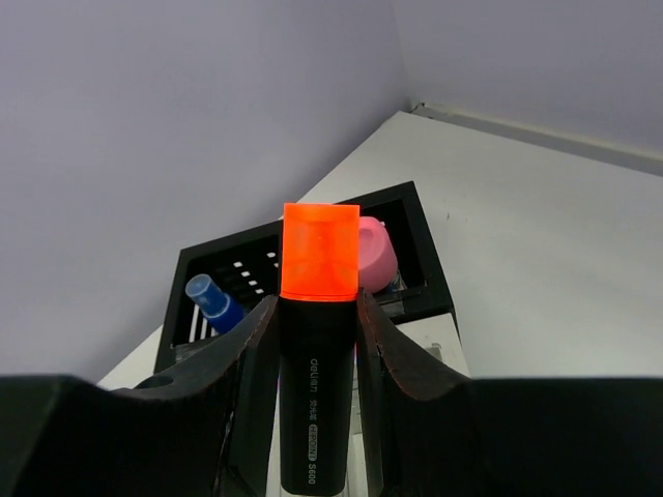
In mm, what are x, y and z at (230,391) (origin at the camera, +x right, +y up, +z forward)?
(-18, -24, 70)

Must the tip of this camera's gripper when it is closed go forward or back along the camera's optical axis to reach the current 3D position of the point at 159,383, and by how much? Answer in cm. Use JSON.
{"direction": "back", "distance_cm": 7.6}

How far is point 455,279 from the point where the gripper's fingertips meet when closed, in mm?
255

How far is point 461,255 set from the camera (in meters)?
0.391

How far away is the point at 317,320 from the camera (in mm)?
131

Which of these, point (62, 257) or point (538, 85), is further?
point (538, 85)

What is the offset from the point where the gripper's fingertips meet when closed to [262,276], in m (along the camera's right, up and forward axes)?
(-0.050, -0.001, 0.172)

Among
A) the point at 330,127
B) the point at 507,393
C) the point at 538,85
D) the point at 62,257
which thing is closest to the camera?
the point at 507,393

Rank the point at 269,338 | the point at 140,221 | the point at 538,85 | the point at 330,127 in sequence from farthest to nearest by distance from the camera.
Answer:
the point at 330,127 > the point at 538,85 > the point at 140,221 > the point at 269,338

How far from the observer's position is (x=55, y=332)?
0.404m

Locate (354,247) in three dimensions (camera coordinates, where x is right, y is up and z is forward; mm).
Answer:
(7, 1, 136)

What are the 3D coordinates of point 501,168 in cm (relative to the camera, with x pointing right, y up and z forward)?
(18.5, 9.2, 44.8)

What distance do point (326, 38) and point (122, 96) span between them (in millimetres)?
244

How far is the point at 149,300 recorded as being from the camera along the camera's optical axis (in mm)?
459

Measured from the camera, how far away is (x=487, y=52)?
471mm

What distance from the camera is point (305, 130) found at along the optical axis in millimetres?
514

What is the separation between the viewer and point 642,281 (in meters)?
0.319

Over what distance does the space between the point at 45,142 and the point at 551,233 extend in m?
0.448

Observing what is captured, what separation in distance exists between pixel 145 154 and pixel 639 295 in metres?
0.446

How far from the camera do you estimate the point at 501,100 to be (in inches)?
19.84

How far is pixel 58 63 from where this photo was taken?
0.322 meters

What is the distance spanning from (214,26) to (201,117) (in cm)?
8.7

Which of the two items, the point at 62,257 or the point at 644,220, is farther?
the point at 62,257

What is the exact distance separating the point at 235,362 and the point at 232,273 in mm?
241

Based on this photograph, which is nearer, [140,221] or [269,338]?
[269,338]

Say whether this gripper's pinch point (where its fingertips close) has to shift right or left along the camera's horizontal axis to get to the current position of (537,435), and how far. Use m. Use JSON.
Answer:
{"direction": "right", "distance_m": 0.021}

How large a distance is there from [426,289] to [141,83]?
0.317 meters
